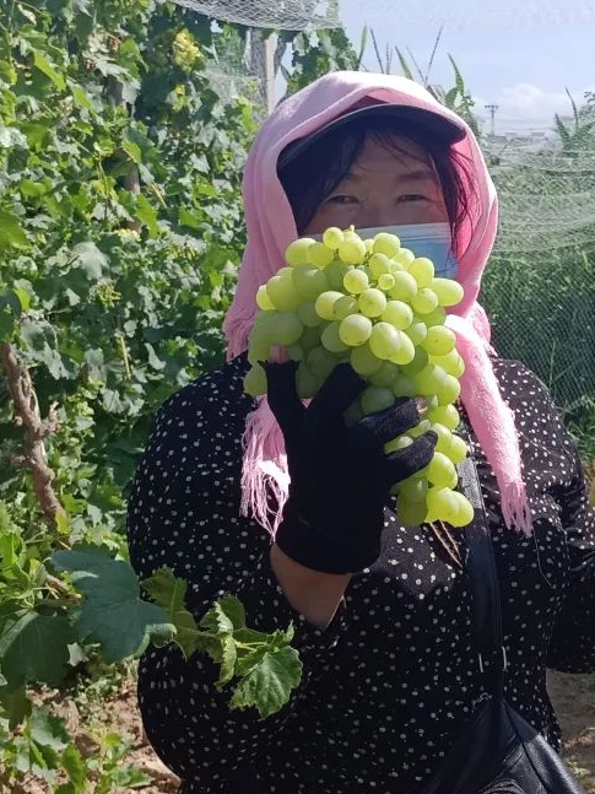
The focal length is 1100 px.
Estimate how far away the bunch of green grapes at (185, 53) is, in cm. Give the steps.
Edges: (186, 32), (186, 71)
Physical size: about 21.2 cm
Apparent size = 71 - 32 = 39 px
Distance = focal length * physical size / apparent size = 1100 * 21.2 / 39 = 597.9 cm
